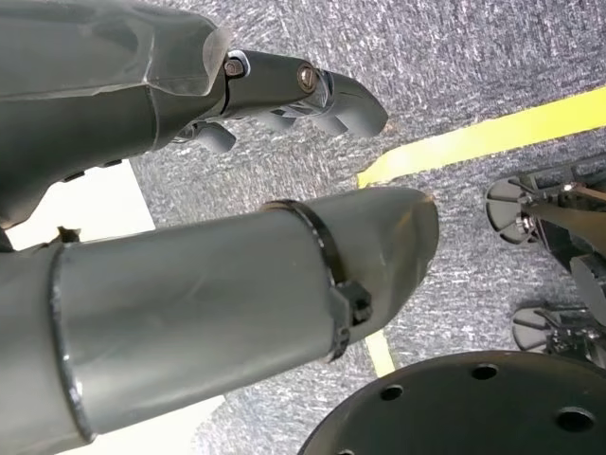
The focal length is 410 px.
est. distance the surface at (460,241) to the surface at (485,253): 1.3 inches
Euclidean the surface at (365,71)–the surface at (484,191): 8.4 inches
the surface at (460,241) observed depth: 21.8 inches
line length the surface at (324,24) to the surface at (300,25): 1.4 inches
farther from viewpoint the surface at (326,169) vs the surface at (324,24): The surface at (326,169)
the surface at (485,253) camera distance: 21.3 inches
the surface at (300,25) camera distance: 21.7 inches
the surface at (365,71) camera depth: 20.9 inches
